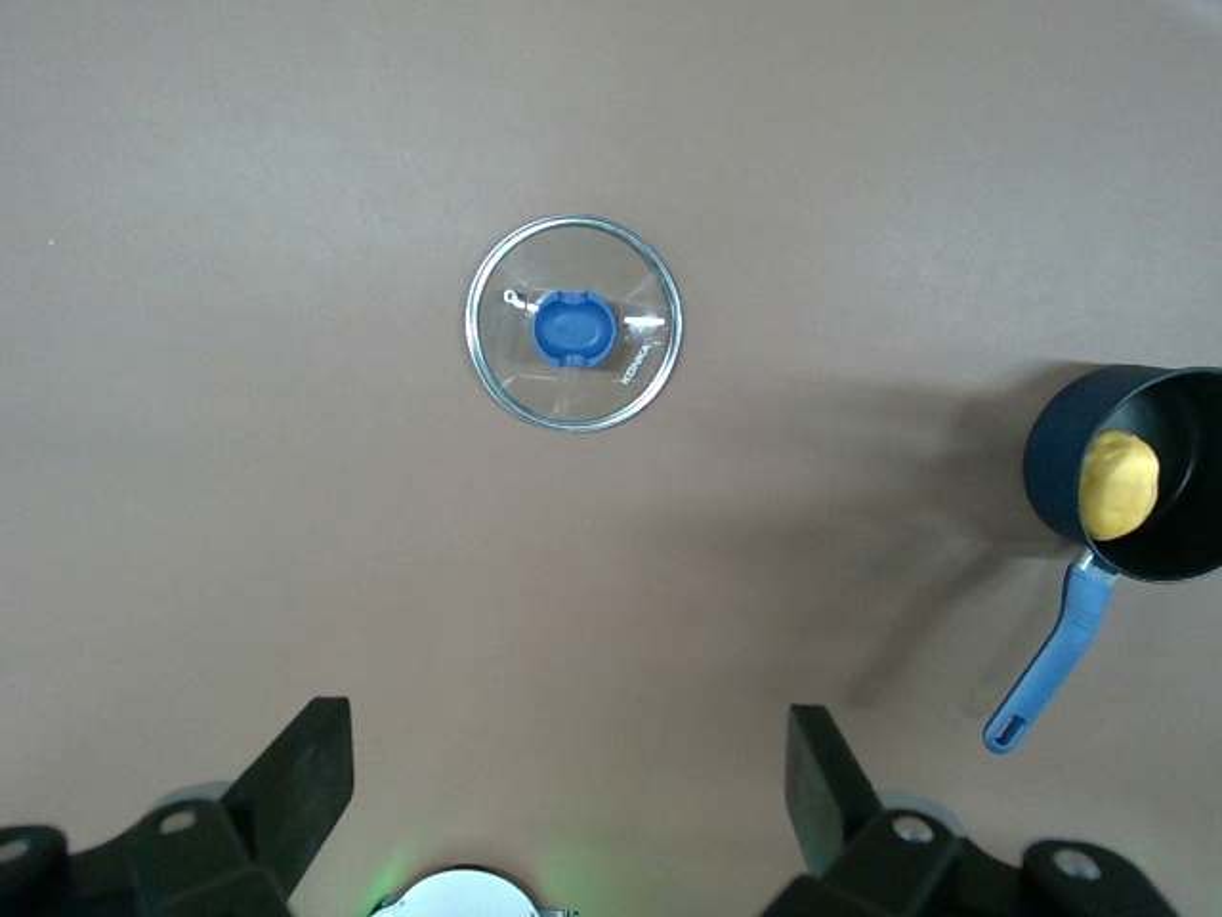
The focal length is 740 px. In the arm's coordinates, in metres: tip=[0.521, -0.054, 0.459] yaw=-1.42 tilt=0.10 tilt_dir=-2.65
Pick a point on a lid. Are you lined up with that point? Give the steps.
Lid: pixel (571, 323)
Where the gripper would land: (585, 437)
Gap right in the picture ≈ -0.007 m
Gap up in the picture ≈ 0.094 m
Picture right, in the arm's axes = (cos(yaw), sin(yaw)) = (cos(-1.42), sin(-1.42)) = (0.150, -0.989)
Picture up, in the arm's axes = (-sin(yaw), cos(yaw)) = (0.989, 0.150)
Move = gap right × picture right + gap up × picture up = -0.007 × (0.150, -0.989) + 0.094 × (0.989, 0.150) = (0.092, 0.021) m
New position = tip + move = (0.521, -0.054) + (0.092, 0.021) = (0.613, -0.033) m
Length of the move = √(0.092² + 0.021²) = 0.094 m
Lined up (within 0.02 m)? 0.094 ≥ 0.02, so no
